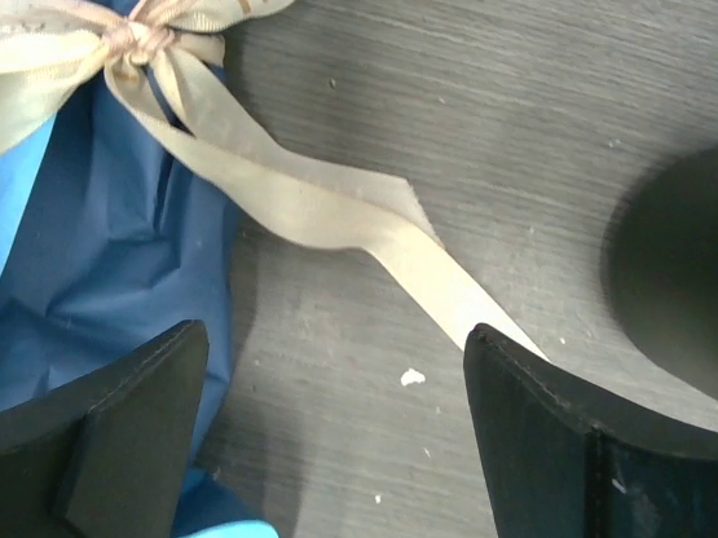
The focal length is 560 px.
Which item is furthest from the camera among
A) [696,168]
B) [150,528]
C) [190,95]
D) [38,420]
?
[696,168]

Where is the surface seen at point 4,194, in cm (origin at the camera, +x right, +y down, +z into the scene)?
(-10.8, -2.3, 16.6)

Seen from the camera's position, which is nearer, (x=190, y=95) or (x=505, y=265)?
(x=190, y=95)

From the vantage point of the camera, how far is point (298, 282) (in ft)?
0.797

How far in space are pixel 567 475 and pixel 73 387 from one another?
3.29 inches

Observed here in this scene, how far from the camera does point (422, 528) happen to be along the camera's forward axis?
26.7cm

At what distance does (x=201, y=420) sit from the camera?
0.208 metres

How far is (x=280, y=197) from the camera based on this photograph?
0.670 feet

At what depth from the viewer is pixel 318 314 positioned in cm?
24.6

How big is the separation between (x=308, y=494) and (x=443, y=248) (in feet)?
0.435

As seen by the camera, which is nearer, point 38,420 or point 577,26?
point 38,420

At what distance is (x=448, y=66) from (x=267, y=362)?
0.484 feet

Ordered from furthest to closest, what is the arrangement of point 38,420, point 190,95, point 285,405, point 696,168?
point 285,405 → point 696,168 → point 190,95 → point 38,420

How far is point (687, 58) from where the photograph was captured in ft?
0.731

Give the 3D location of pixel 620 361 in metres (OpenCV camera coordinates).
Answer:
(0.115, 0.041, 0.249)

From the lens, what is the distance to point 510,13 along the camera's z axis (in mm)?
220

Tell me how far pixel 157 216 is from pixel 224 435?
0.116 m

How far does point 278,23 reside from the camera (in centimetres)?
22.1

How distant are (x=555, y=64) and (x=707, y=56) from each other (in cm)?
5.9

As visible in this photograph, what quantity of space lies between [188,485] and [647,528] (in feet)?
0.641

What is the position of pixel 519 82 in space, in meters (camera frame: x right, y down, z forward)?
(0.064, -0.075, 0.225)

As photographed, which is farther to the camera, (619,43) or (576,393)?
(619,43)

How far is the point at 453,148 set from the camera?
0.756ft
